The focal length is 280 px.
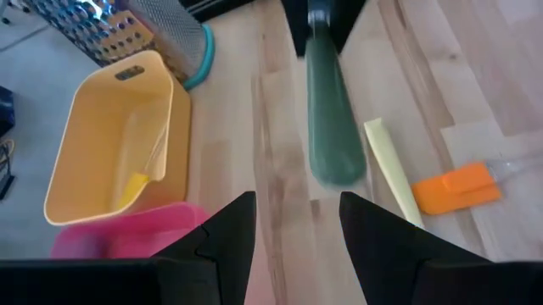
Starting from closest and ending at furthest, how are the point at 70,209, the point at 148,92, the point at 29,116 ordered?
the point at 70,209 < the point at 148,92 < the point at 29,116

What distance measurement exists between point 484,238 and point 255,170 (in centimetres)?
21.3

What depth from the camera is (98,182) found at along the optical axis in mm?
361

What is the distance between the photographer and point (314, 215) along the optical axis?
26.6 centimetres

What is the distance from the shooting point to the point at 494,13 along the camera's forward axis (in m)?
0.27

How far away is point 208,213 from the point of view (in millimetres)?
311

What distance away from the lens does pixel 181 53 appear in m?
0.36

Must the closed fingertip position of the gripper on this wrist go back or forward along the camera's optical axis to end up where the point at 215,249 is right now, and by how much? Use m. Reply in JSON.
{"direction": "back", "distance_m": 0.047}

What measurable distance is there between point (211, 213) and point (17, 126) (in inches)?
117.50

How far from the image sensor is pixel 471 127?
241mm

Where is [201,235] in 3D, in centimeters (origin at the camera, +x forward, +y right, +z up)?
(6.8, -1.8, -2.0)

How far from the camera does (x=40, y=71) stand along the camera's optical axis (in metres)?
2.58

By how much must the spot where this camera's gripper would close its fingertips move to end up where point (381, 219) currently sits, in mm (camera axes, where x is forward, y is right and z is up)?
(-31, 21, 0)

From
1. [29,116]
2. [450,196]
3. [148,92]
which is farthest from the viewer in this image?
[29,116]

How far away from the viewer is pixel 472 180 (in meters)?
0.22

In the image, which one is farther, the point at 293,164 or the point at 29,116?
the point at 29,116

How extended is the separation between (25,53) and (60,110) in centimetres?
131.0

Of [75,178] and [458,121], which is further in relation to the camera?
[75,178]

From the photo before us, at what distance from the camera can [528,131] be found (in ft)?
0.74

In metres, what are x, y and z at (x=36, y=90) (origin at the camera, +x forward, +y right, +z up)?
(2.475, -2.166, 0.593)

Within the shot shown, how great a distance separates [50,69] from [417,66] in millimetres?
3245

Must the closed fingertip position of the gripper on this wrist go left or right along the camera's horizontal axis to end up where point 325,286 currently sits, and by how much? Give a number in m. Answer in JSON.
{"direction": "right", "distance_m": 0.035}

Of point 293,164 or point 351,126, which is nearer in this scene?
point 351,126

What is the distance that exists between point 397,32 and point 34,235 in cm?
232.0

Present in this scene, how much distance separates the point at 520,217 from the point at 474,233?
0.110 ft

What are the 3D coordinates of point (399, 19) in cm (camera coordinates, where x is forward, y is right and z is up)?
(30.9, 14.2, 15.4)

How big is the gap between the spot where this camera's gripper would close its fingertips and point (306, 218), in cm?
16.5
